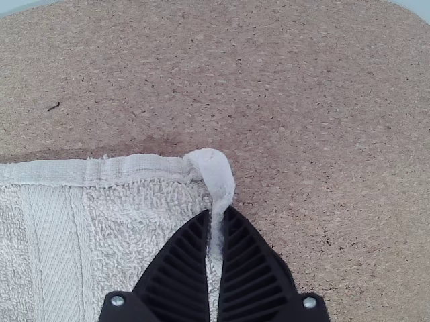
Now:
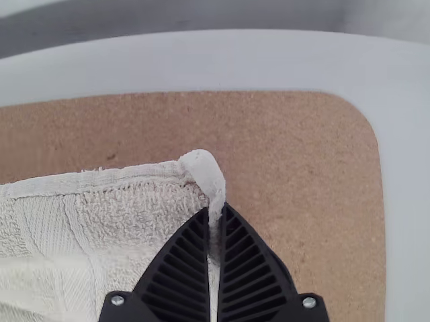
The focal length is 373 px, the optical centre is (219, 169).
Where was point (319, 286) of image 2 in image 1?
[390, 305]
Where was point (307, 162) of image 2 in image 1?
[381, 111]
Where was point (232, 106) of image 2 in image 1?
[258, 13]
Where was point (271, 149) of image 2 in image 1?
[327, 88]
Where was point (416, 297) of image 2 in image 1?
out of view
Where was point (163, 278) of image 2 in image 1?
on the gripper
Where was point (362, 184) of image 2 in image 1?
out of view
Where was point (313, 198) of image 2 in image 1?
[391, 171]
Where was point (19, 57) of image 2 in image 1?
out of view
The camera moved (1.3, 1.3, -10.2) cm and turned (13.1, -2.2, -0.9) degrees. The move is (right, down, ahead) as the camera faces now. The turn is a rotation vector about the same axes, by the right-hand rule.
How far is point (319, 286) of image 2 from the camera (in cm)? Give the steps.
In image 1: (390, 305)
Lens distortion: too large to triangulate
Depth by eye ~ 21.0 cm
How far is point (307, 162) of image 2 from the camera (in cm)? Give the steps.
In image 1: (381, 111)
Lens distortion: too large to triangulate
Depth by eye ~ 23.1 cm
